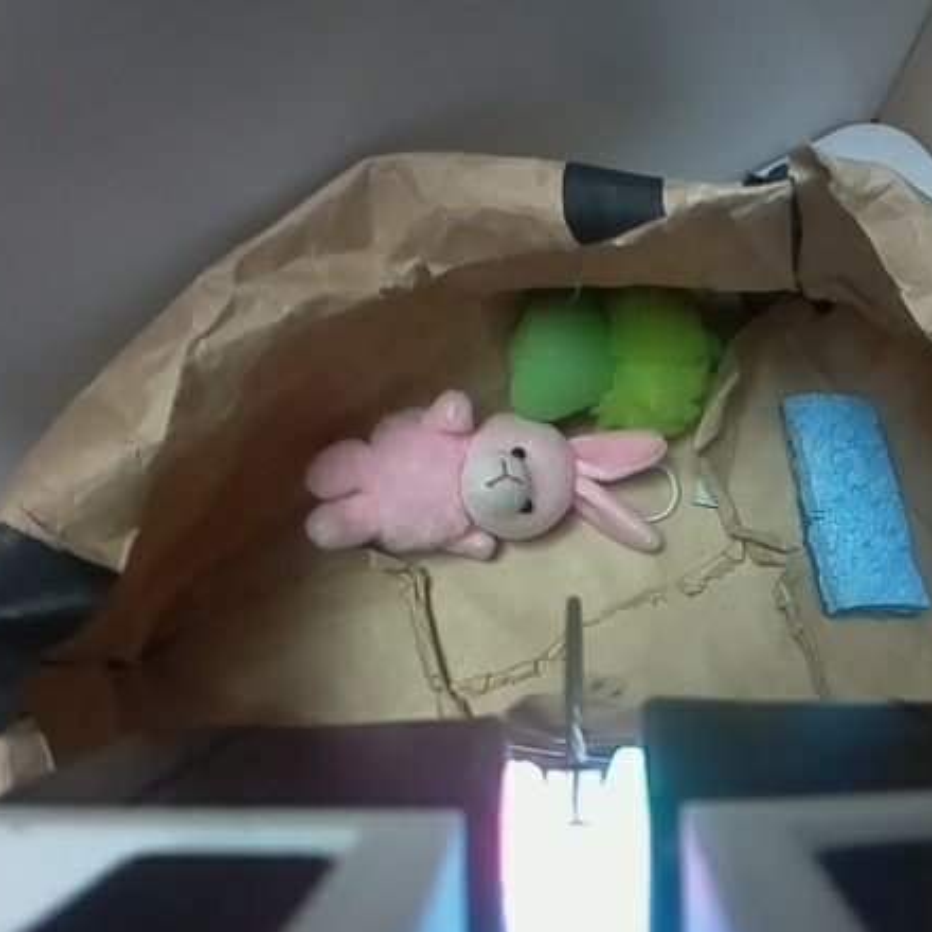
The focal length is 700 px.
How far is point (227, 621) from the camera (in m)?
0.225
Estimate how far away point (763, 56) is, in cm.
19.7
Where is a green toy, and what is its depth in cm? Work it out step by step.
Pixel: (628, 359)
Edge pixels: (511, 347), (714, 368)
Size in the image = sqrt((714 - 511)^2 + (368 - 347)^2) = 204 px
Actual size: about 6.2 cm
Depth = focal length * actual size / size in the image = 700 * 6.2 / 204 = 21.3 cm
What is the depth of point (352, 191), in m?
0.150
